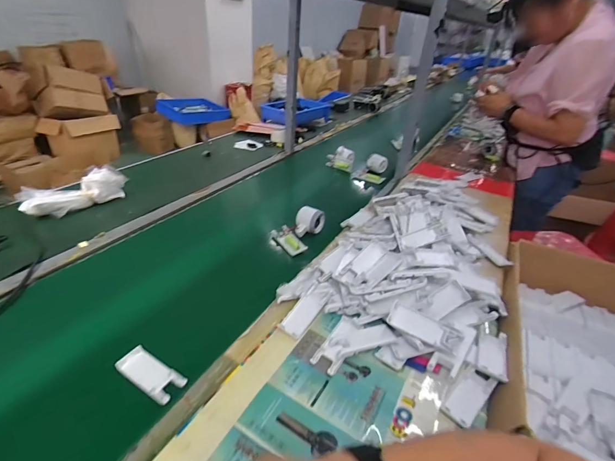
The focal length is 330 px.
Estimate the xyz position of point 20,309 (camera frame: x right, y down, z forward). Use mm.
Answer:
(-506, 139, 566)

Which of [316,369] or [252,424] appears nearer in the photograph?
[252,424]

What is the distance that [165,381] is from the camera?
1.488 ft

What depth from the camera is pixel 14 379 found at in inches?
21.02

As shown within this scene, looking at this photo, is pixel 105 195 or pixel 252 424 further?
pixel 105 195

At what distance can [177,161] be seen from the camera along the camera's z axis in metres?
1.18

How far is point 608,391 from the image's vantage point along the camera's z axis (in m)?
0.53

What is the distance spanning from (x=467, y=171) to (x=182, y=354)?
110.5 centimetres

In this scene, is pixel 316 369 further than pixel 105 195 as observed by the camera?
No

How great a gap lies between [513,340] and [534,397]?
0.10 meters

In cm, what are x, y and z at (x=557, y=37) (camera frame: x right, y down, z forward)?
(75.1, -58.2, 101.9)

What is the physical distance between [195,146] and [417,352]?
102.5 cm

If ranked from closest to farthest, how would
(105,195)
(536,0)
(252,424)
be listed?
(252,424) → (105,195) → (536,0)

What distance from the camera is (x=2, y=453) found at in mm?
492

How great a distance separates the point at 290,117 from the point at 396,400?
39.28 inches

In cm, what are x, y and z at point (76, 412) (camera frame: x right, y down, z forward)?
(-42.3, 33.4, 59.0)

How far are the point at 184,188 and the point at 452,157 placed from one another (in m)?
1.04

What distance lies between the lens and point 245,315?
0.78 m

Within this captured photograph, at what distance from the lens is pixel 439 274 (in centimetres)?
56.8

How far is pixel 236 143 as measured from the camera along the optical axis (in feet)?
4.33

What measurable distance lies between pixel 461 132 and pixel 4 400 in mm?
1862

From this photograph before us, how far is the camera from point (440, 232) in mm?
688

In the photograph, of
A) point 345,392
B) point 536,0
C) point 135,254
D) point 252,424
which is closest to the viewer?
point 252,424
